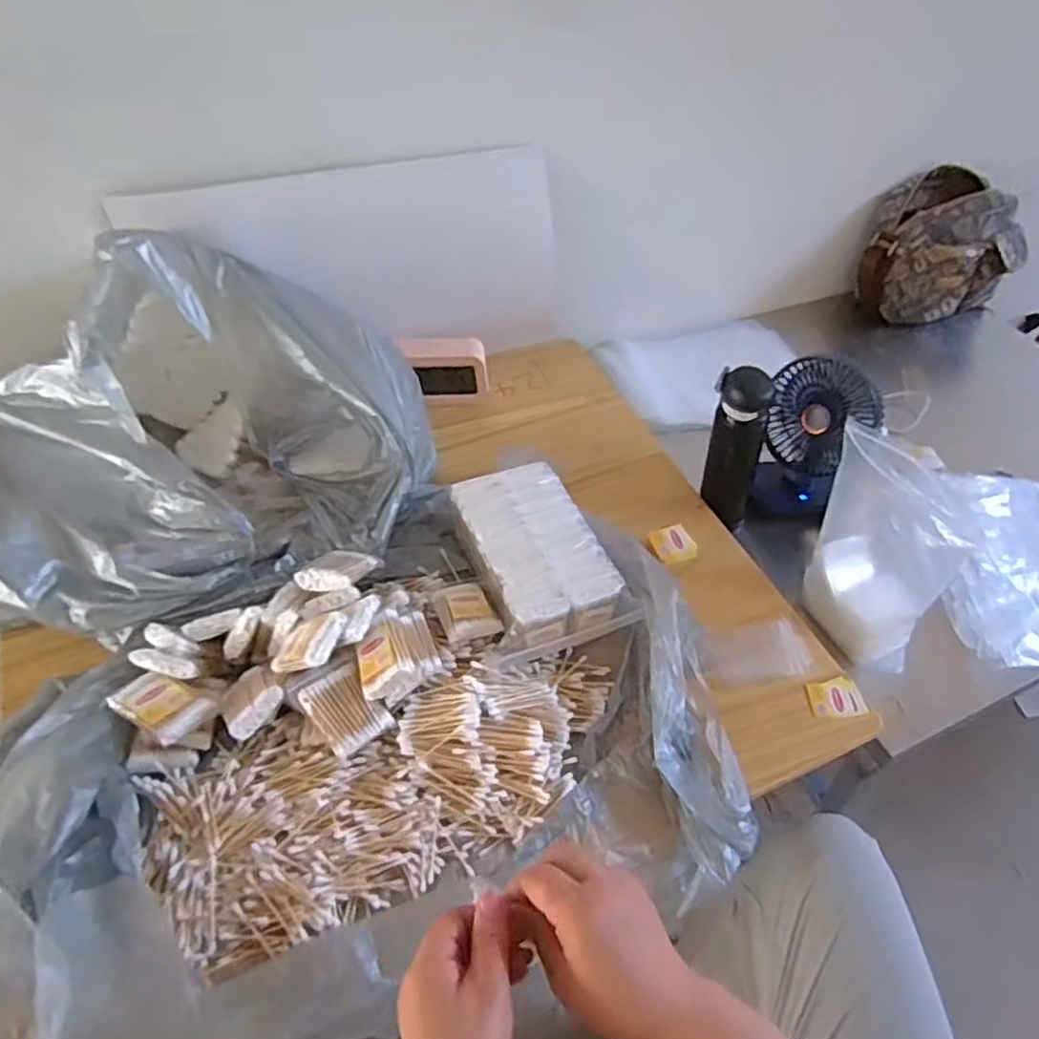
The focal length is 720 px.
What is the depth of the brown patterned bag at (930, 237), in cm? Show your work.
Edge pixels: (859, 257), (1028, 257)
Actual size ~ 30.5 cm
Apparent size = 1028 - 859 = 169 px
Depth = focal length * actual size / apparent size = 720 * 30.5 / 169 = 129.9 cm
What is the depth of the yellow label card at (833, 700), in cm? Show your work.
Edge pixels: (809, 705), (861, 693)
Actual size ~ 5.5 cm
Apparent size = sqrt((861 - 809)**2 + (705 - 693)**2) = 53 px
Depth = focal length * actual size / apparent size = 720 * 5.5 / 53 = 74.7 cm
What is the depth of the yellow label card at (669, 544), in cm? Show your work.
Edge pixels: (653, 553), (690, 534)
Actual size ~ 5.0 cm
Apparent size = sqrt((690 - 653)**2 + (553 - 534)**2) = 42 px
Depth = focal length * actual size / apparent size = 720 * 5.0 / 42 = 85.7 cm
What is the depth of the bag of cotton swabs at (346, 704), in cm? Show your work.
Edge pixels: (317, 675), (366, 745)
Actual size ~ 7.7 cm
Apparent size = sqrt((366 - 317)**2 + (745 - 675)**2) = 85 px
Depth = focal length * actual size / apparent size = 720 * 7.7 / 85 = 65.2 cm
